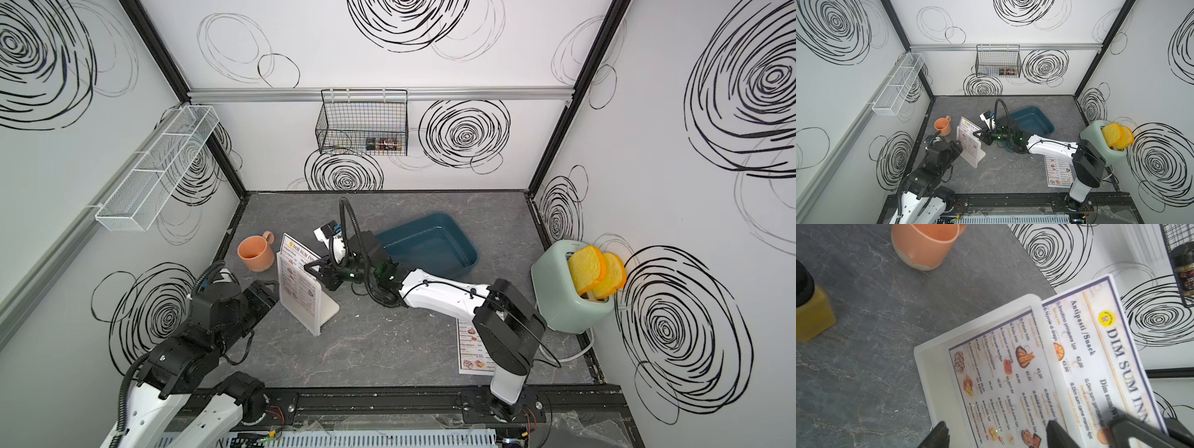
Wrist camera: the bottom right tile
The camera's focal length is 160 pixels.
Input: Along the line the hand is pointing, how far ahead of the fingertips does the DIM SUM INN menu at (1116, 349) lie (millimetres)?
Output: 50 millimetres or so.
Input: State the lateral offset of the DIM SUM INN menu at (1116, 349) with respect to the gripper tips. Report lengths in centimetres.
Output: Best guess: 9.9 centimetres right.
